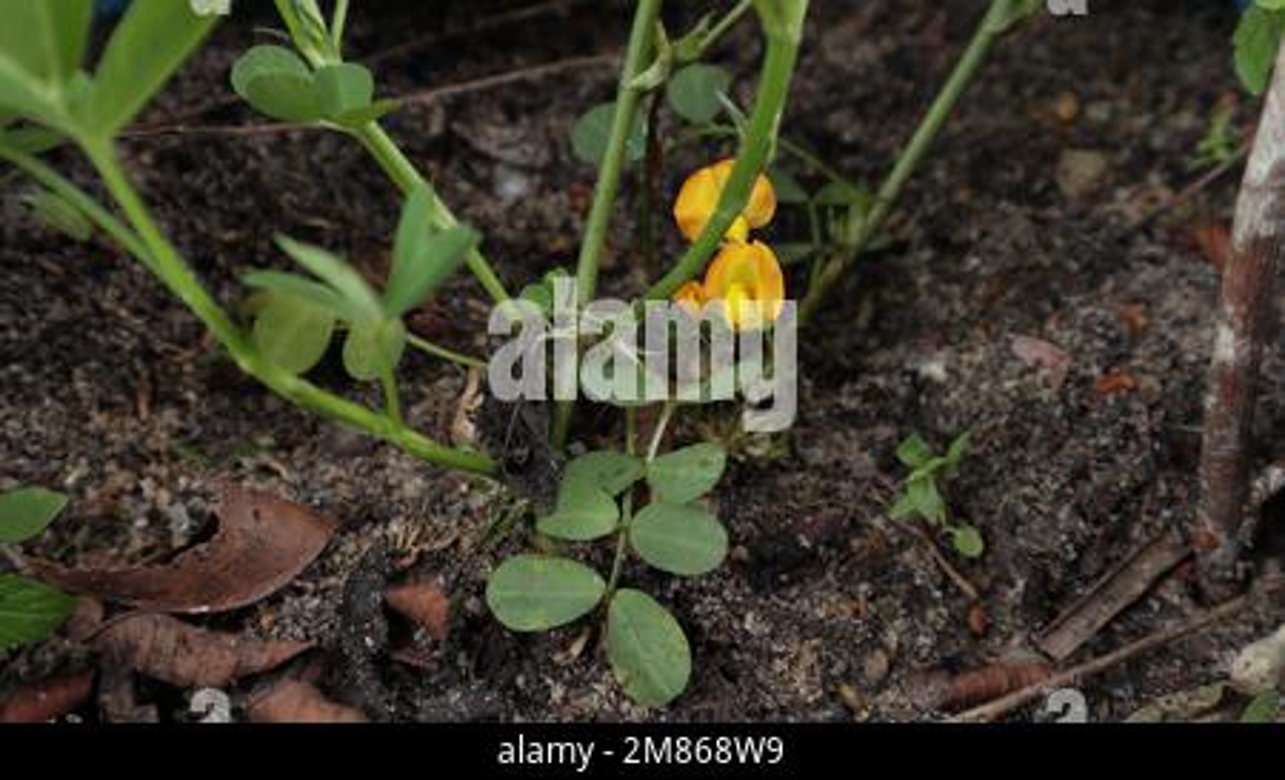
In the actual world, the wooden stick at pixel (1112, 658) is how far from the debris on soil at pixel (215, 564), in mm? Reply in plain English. It comes to 248mm.
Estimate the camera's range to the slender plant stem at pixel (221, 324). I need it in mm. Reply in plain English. Close to 521mm.
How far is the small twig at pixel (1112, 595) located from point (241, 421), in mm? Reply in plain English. About 259mm apart.
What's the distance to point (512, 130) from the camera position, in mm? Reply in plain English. That's 758mm.
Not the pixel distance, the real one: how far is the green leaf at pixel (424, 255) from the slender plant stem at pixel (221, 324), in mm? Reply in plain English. About 53mm.
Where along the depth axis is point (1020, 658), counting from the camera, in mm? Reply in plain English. Roughly 625mm.
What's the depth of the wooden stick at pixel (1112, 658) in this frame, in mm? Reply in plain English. 620mm or so.
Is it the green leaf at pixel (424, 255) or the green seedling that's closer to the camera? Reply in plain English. The green leaf is nearer the lens.
